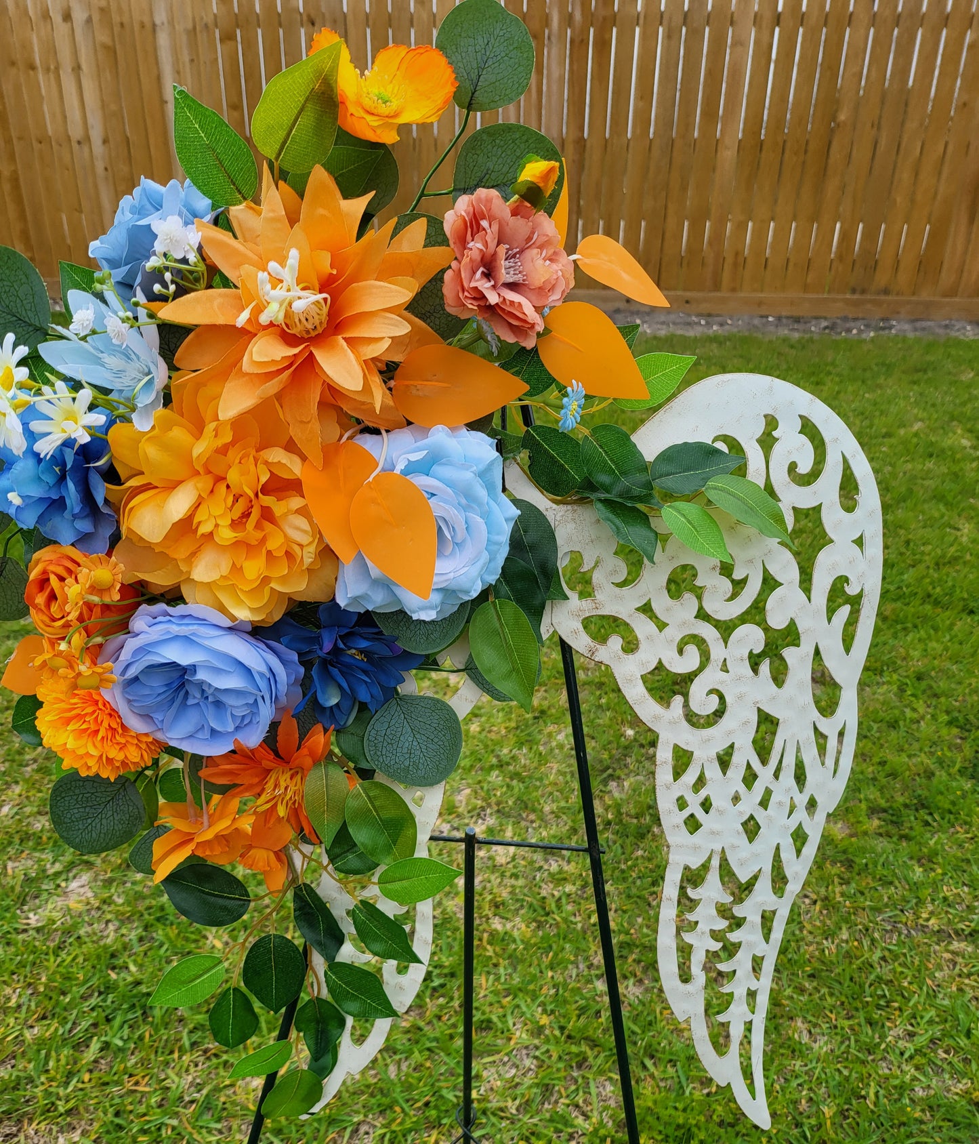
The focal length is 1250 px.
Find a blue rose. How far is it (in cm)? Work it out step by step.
Position in the image: (200, 678)
Opposite edges: (102, 657), (299, 700)
Span in the image = sqrt((299 - 102)^2 + (700 - 657)^2) = 202 px
Actual span: about 11.5 cm
Distance from the camera = focal length * actual span / span in the image = 1250 * 11.5 / 202 = 71.2 cm
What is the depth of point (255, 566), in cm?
69.8
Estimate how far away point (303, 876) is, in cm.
84.0
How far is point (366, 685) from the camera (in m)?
0.778
